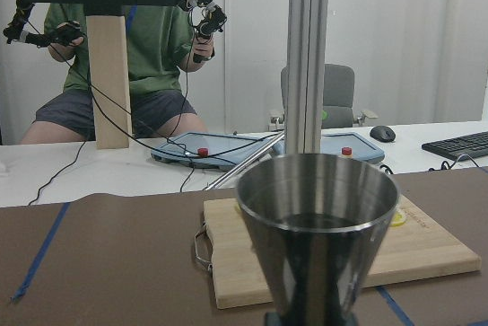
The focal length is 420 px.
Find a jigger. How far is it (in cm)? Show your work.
Location: (300, 242)
Endpoints: (251, 239), (381, 239)
Span in pixels = 381 - 251 = 130 px
True span ≈ 5.1 cm
Distance = focal length × true span / span in pixels = 420 × 5.1 / 130 = 16.5 cm
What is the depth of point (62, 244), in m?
0.56
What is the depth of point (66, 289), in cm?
47.3
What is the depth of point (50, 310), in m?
0.44
